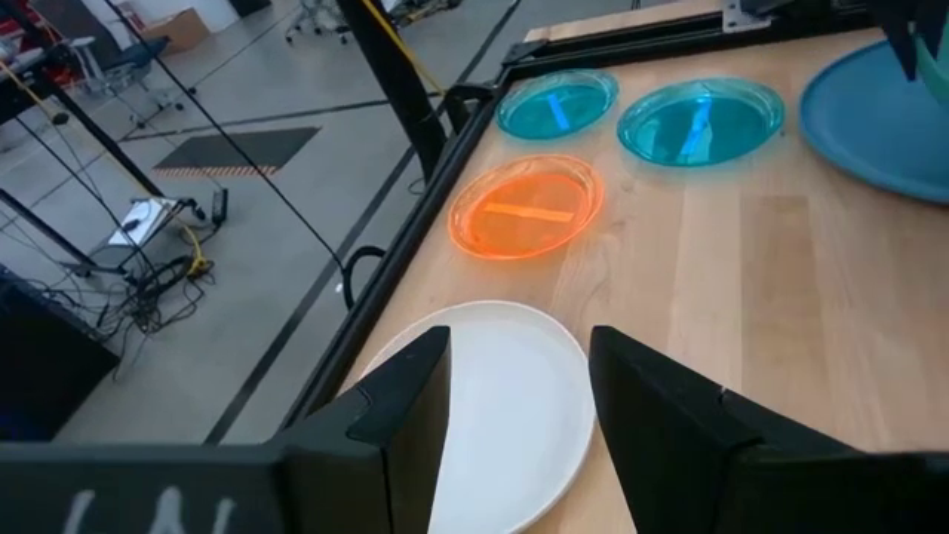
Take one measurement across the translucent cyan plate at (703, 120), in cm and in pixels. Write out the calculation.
Real span ≈ 15.6 cm
Opposite edges: (619, 122), (782, 122)
Span in pixels = 782 - 619 = 163 px
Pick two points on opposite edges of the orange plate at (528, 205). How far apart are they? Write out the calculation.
Real span ≈ 16.0 cm
Opposite edges: (453, 237), (598, 178)
Span in pixels = sqrt((598 - 453)^2 + (237 - 178)^2) = 157 px
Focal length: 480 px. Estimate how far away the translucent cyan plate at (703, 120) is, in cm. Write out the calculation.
Depth = focal length * real span / span in pixels = 480 * 15.6 / 163 = 45.9 cm
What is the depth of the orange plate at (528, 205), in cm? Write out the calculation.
Depth = focal length * real span / span in pixels = 480 * 16.0 / 157 = 48.9 cm
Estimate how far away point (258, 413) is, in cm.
161.2
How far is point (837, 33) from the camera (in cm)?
53.7
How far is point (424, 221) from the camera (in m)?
0.526
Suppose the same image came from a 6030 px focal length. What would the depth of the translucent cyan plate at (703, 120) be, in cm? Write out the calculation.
Depth = focal length * real span / span in pixels = 6030 * 15.6 / 163 = 577.1 cm
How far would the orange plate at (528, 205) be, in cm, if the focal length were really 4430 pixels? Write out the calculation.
Depth = focal length * real span / span in pixels = 4430 * 16.0 / 157 = 451.5 cm
